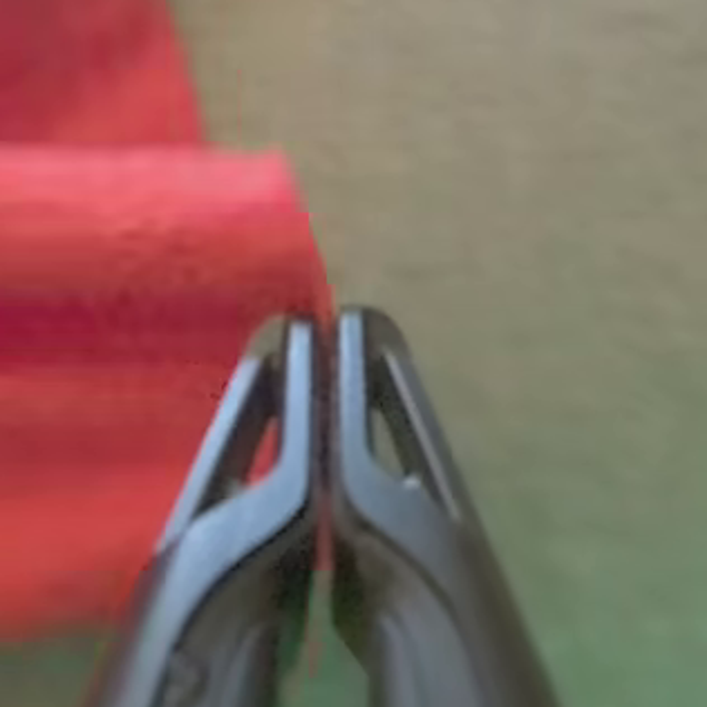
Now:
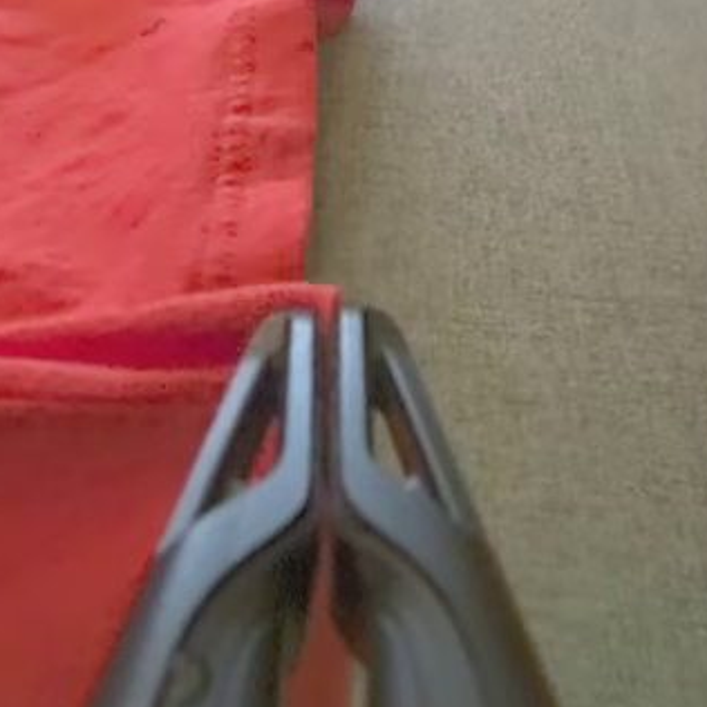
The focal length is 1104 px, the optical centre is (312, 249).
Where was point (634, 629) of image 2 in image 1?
out of view
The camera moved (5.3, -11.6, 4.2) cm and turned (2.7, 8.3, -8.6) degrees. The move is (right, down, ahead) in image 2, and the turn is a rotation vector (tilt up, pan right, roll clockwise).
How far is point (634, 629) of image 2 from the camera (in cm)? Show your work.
In image 1: out of view, so can't triangulate
Depth by eye ≈ 15.5 cm
